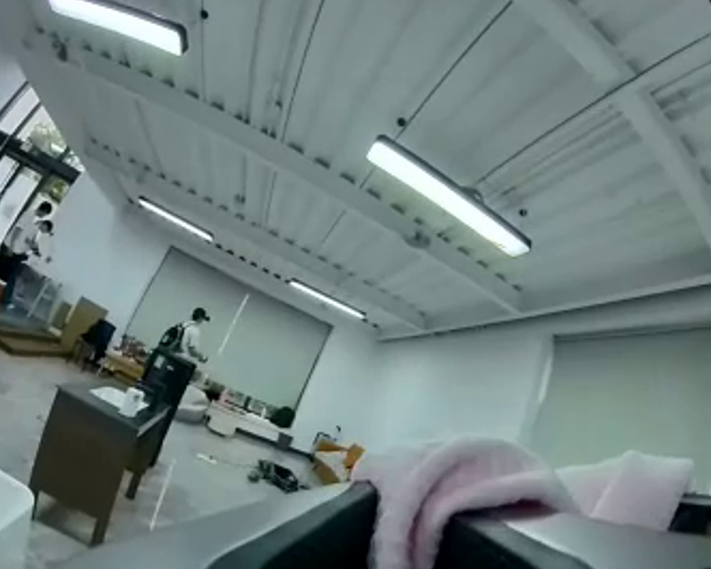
[request] Please report the distance between the lens and point (307, 163). I need it in meters. Roughly is fine.
[reply] ~2.6 m
[request] Point (283, 321) is how far from the camera (meters)? Roughly is fine.
[reply] ~5.4 m
[request] How far does point (249, 63) lie from the point of view of this shot (meters)? Roughly is fine.
[reply] ~2.0 m
[request] How far away from the viewer does point (258, 279) sit (meters)? Roughly is fine.
[reply] ~5.3 m
[request] the depth at point (168, 443) (meters)? Roughly is fine.
[reply] ~3.2 m
[request] Does point (150, 122) appear closer to the camera than point (649, 253) in this picture?
[reply] no
[request] Point (283, 321) and point (649, 253): distance (meters)? Roughly is fine.
[reply] ~5.0 m
